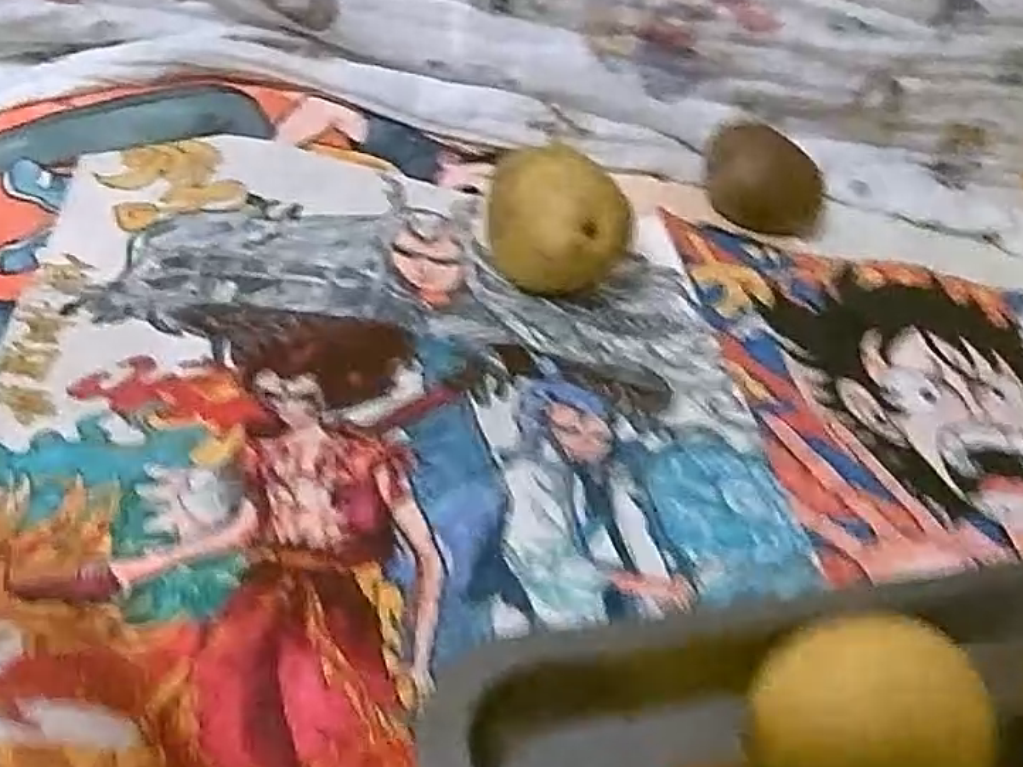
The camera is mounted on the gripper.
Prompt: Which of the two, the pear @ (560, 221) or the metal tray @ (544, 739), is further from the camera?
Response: My answer is the pear.

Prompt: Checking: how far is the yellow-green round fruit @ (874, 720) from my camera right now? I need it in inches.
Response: Depth: 8.3 in.

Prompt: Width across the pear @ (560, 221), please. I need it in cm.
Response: The pear @ (560, 221): about 5.5 cm.

